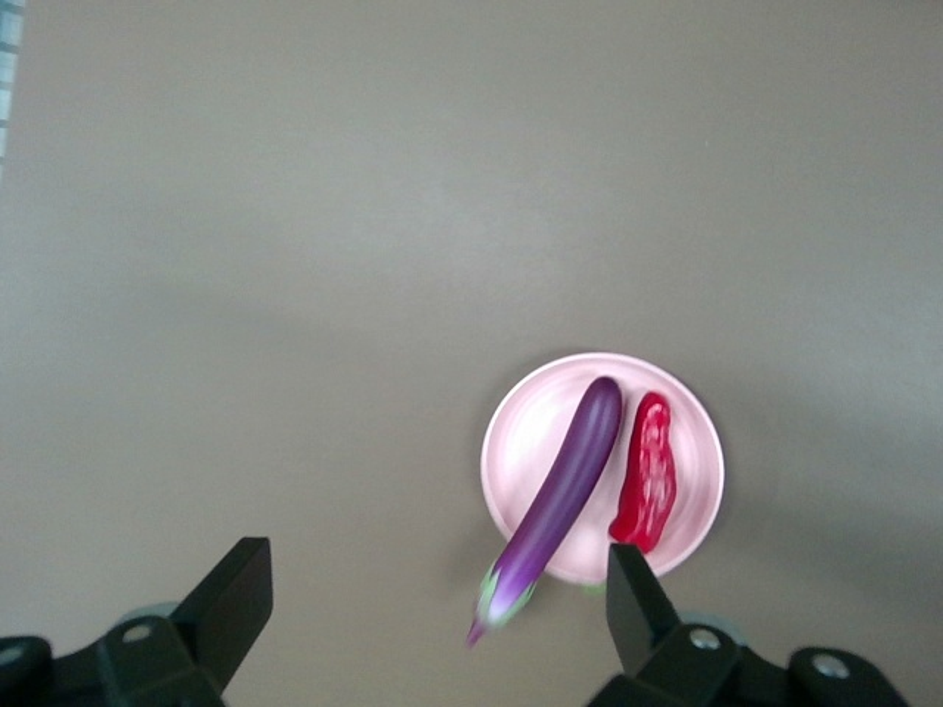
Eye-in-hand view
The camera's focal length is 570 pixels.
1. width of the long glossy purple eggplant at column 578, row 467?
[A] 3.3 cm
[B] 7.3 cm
[A] 3.3 cm
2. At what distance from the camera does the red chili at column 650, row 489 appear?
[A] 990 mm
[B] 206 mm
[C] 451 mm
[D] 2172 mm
[C] 451 mm
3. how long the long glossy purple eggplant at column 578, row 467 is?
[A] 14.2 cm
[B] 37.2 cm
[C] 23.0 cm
[C] 23.0 cm
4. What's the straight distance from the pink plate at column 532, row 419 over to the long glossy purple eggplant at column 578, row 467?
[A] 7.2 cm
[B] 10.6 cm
[A] 7.2 cm
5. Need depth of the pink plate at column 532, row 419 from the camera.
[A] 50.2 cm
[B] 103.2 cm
[A] 50.2 cm
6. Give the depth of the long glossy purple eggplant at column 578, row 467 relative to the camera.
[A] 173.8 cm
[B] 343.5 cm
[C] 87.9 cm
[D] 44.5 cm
[D] 44.5 cm
